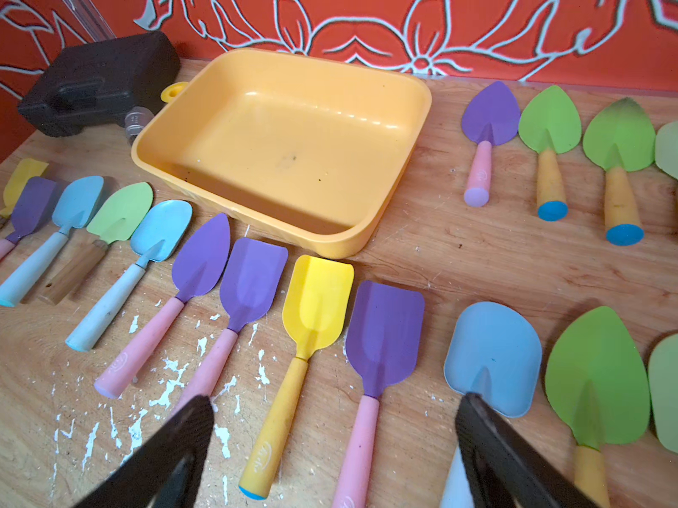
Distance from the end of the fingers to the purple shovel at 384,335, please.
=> roughly 198mm
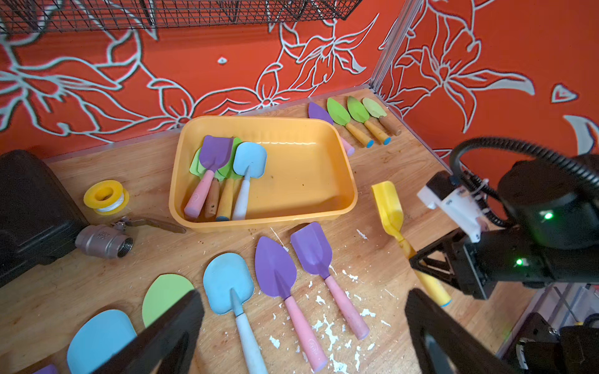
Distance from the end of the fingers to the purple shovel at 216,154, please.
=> roughly 436mm
